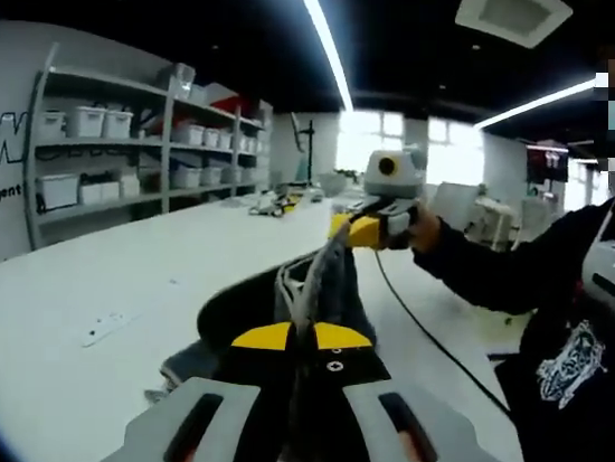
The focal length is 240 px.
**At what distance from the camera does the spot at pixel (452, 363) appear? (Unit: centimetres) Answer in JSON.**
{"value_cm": 26.1}

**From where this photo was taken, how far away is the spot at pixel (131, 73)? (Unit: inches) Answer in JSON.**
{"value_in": 69.5}

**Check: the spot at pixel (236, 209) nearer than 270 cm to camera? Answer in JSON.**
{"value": true}

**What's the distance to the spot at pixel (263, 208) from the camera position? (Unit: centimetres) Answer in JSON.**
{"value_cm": 118.2}

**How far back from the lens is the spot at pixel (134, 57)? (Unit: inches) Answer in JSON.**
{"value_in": 67.0}

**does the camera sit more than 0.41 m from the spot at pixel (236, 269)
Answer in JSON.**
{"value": true}

